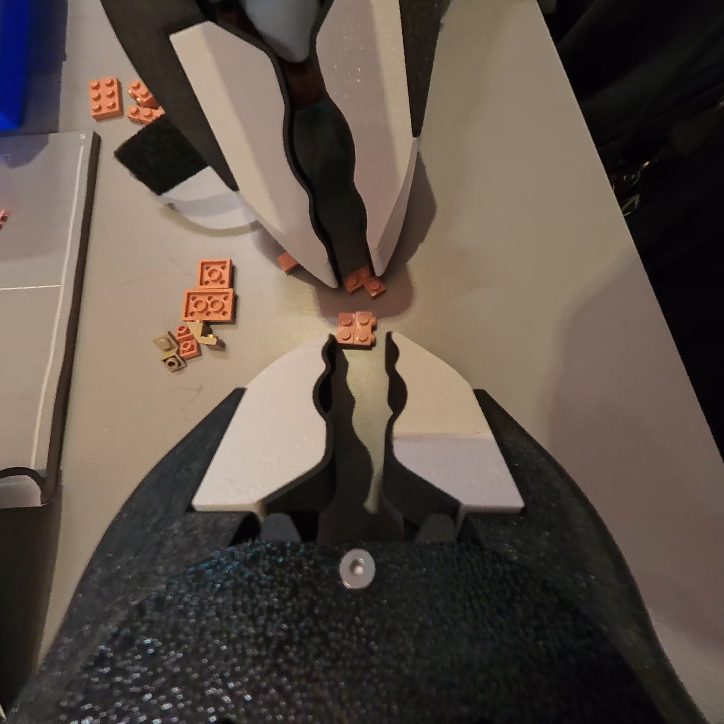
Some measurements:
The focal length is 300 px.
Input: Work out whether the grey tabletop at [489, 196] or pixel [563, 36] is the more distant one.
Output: Pixel [563, 36], I'd say.
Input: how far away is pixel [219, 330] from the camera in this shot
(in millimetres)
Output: Depth: 149 mm.
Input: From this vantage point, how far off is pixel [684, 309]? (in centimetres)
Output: Its depth is about 14.7 cm.
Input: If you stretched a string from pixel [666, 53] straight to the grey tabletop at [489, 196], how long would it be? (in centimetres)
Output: Best guess: 9.1 cm.
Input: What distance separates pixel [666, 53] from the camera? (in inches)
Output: 5.4 in or so.
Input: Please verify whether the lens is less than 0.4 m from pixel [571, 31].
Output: yes
